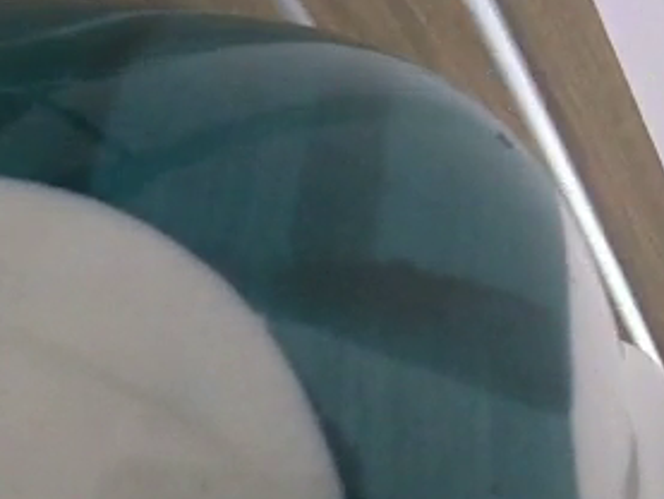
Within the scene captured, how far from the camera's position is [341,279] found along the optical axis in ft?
0.205

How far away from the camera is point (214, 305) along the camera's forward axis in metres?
0.060

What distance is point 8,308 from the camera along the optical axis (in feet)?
0.188

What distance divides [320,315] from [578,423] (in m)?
0.019

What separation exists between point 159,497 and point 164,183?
0.069 ft

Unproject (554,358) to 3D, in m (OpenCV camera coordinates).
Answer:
(0.015, 0.008, 0.065)

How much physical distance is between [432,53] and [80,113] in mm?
240

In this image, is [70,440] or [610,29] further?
[610,29]

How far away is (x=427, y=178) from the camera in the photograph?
70 mm

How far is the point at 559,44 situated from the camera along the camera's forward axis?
0.364m

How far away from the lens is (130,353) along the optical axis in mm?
58

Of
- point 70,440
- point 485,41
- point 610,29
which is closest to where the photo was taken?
point 70,440

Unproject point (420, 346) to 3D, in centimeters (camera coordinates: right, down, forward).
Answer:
(0.6, 0.6, 6.2)

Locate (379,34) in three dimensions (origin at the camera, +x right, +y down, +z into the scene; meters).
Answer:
(0.013, -0.060, 0.273)

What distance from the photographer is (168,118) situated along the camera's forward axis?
0.066 m

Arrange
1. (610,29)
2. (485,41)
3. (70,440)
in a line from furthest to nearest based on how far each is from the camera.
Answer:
(610,29), (485,41), (70,440)

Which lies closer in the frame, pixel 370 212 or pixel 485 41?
pixel 370 212

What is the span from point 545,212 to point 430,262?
0.013 m

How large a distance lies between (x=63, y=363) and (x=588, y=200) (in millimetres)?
351

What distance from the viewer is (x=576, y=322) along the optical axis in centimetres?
6.8

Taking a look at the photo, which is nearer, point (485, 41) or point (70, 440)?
point (70, 440)

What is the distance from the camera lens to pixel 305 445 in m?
0.058
